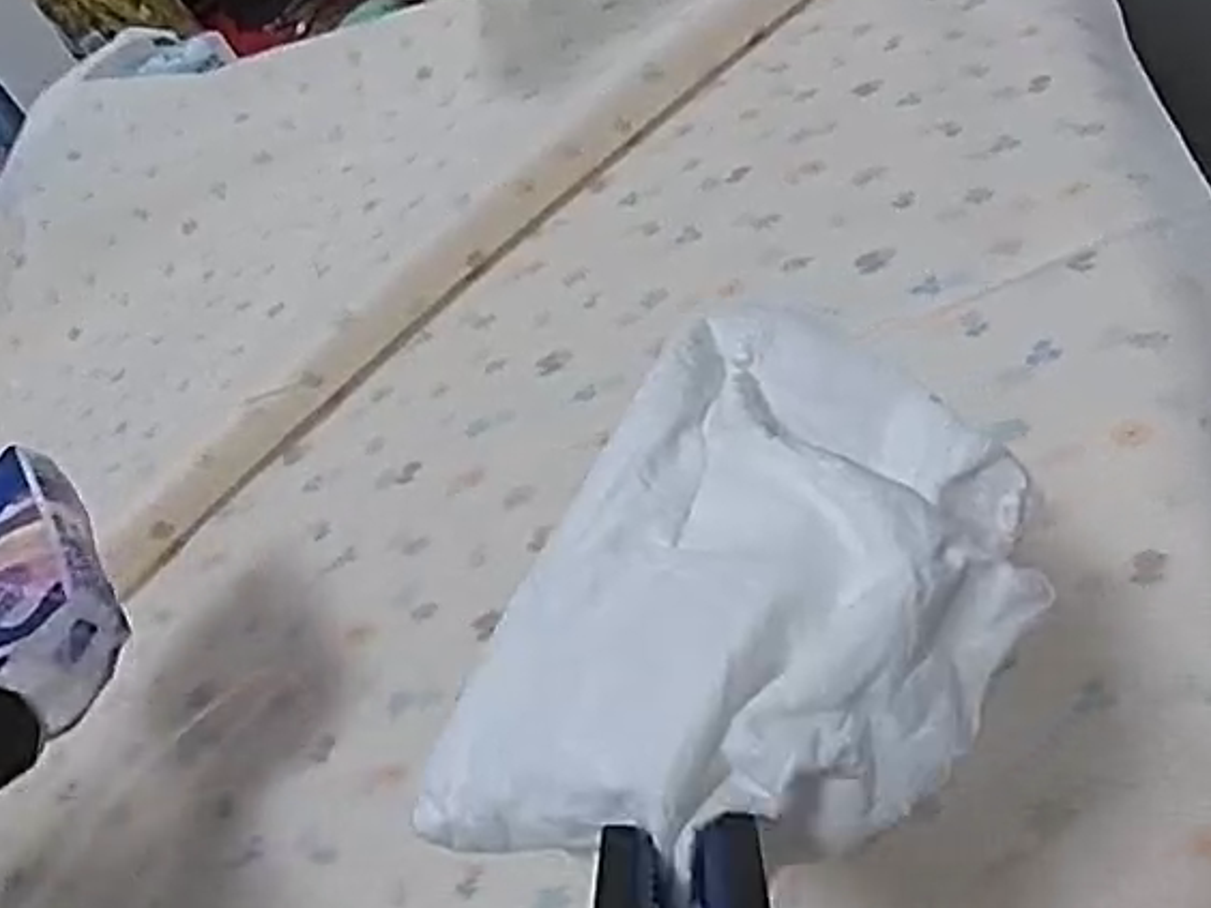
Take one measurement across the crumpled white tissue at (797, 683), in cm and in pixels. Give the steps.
Actual size ≈ 5.2 cm
Edges: (550, 535), (948, 774)
Size in the image = sqrt((948 - 550)^2 + (774 - 535)^2) = 464 px
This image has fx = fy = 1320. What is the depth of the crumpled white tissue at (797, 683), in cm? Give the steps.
Distance = focal length * actual size / size in the image = 1320 * 5.2 / 464 = 14.8 cm
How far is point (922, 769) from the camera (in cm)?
13.7
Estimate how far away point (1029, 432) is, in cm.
25.0
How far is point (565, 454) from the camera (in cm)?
31.6
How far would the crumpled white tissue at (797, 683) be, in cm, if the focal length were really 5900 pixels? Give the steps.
Distance = focal length * actual size / size in the image = 5900 * 5.2 / 464 = 66.1 cm
